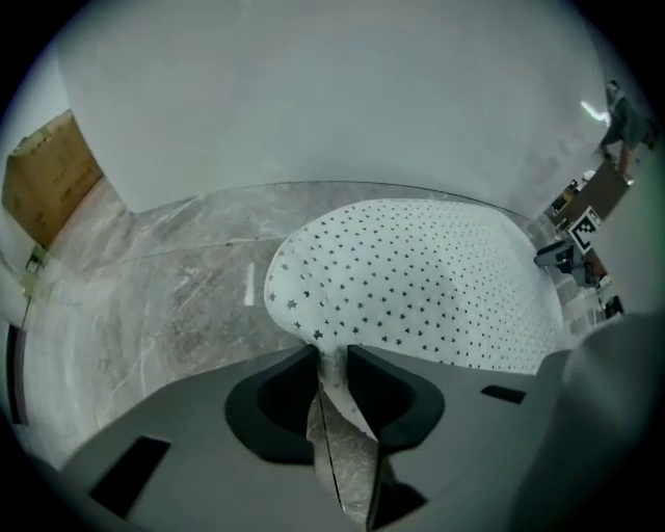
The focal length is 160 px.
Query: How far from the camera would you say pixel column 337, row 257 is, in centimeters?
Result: It's about 12.4 centimeters away.
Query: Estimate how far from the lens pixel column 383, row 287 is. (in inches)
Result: Approximately 4.7 inches.
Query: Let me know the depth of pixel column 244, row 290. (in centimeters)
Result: Somewhere near 15.2 centimeters.
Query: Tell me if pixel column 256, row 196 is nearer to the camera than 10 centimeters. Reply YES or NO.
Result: NO.
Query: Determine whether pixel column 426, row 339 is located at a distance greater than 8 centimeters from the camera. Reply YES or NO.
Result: YES.
